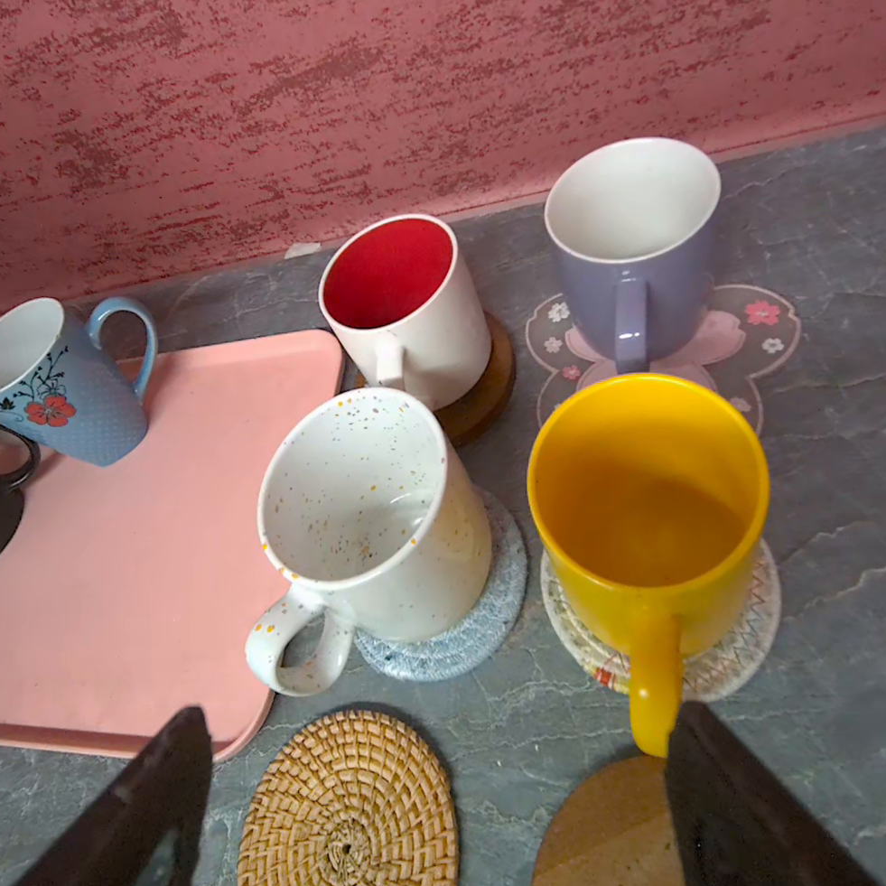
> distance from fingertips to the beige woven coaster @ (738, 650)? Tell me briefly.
Estimated at 222mm.
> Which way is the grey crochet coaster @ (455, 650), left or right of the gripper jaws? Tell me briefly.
right
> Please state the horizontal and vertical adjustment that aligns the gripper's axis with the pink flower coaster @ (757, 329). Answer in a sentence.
The in-plane displacement from the gripper axis to the pink flower coaster @ (757, 329) amounts to 190mm to the right and 37mm down.
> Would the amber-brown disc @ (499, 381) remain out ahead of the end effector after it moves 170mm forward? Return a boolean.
true
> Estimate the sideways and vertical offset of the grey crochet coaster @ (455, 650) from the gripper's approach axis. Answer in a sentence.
Go 15mm to the right and 155mm down.
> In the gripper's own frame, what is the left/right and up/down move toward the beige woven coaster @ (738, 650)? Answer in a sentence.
Move the gripper 135mm to the right and 123mm down.
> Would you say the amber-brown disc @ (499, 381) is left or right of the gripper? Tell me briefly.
From what I can see, right.
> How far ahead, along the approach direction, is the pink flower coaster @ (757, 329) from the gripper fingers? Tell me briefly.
About 263mm, forward only.
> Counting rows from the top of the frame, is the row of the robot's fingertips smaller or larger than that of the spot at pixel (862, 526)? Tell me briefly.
The row number is larger for the robot's fingertips.
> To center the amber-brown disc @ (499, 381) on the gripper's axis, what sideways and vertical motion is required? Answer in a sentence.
Aligning the claw with the amber-brown disc @ (499, 381) in the gripper frame takes 47mm to the right and 75mm down.
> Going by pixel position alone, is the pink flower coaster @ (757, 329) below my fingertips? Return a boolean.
False.
